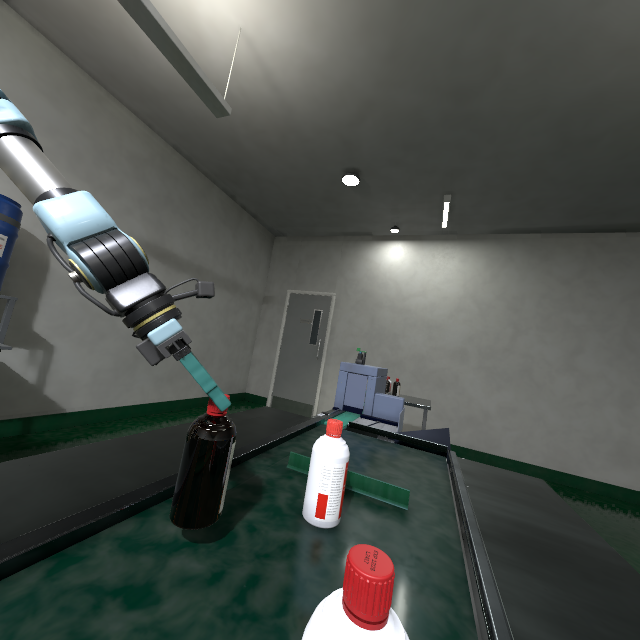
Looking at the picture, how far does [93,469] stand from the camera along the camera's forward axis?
1.775 feet

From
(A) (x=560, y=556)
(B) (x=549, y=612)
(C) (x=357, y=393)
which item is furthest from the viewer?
(C) (x=357, y=393)

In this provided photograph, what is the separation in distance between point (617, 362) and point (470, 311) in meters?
1.63

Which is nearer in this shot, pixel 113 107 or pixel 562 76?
pixel 562 76

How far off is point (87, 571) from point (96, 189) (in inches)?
127.62

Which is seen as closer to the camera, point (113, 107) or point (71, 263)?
point (71, 263)

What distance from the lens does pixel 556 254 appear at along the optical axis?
363.8 centimetres

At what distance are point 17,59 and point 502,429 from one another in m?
5.80

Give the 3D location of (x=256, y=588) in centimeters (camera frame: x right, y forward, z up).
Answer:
(-7.9, 34.7, -33.5)

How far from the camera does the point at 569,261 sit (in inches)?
140.69

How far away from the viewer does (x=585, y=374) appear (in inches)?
130.95

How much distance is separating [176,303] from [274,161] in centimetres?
207.4

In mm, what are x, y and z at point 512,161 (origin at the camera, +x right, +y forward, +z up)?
(1809, 2614, 1490)

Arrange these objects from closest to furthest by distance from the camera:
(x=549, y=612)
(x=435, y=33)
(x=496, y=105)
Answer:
1. (x=549, y=612)
2. (x=435, y=33)
3. (x=496, y=105)

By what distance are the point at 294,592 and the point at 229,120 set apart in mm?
3357

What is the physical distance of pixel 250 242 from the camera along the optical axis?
4.69 metres

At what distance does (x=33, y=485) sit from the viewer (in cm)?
46.3

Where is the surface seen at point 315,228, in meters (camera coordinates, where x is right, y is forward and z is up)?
(-0.076, 4.709, 1.549)

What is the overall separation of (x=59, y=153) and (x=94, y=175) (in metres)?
0.27

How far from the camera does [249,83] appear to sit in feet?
7.42

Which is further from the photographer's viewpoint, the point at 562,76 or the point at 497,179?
the point at 497,179

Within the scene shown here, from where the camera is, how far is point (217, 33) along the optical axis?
192.8 centimetres

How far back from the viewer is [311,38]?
1864mm
